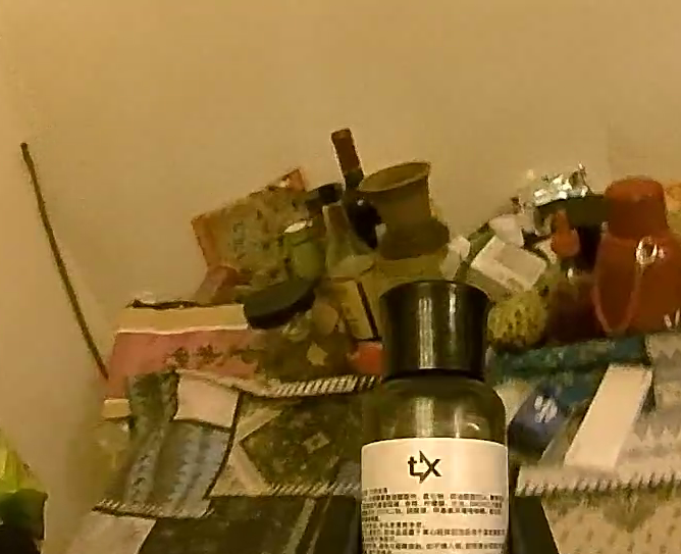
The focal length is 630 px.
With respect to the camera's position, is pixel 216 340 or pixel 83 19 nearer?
pixel 216 340

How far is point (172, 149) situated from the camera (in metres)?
1.038

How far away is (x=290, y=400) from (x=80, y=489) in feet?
2.318

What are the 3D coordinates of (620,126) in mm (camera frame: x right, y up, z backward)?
(393, 229, -822)

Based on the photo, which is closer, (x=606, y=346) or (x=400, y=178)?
(x=606, y=346)

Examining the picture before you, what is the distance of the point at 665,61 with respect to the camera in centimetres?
75.9

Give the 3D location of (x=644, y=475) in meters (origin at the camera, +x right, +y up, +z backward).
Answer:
(0.265, -0.170, -0.480)

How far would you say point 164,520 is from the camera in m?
0.662

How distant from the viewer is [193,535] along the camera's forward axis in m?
0.627

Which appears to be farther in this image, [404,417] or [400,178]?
[400,178]

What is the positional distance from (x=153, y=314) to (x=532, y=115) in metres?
0.617

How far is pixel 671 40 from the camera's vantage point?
0.744 meters

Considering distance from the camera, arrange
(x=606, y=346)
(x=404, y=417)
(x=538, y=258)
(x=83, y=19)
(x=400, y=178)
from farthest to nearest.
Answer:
(x=83, y=19) → (x=538, y=258) → (x=400, y=178) → (x=606, y=346) → (x=404, y=417)

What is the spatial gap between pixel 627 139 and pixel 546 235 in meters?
0.189

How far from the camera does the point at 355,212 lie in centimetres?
79.9

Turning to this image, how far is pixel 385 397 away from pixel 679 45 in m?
0.851

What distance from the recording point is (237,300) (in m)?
0.918

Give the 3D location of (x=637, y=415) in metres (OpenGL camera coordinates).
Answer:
(0.283, -0.129, -0.539)

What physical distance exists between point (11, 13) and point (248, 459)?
92.9 cm

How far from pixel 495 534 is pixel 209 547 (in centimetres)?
57.6

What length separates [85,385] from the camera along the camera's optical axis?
1.226 metres

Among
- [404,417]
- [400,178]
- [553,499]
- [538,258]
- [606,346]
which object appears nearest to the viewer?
[404,417]

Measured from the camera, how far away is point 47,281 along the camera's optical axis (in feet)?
3.835
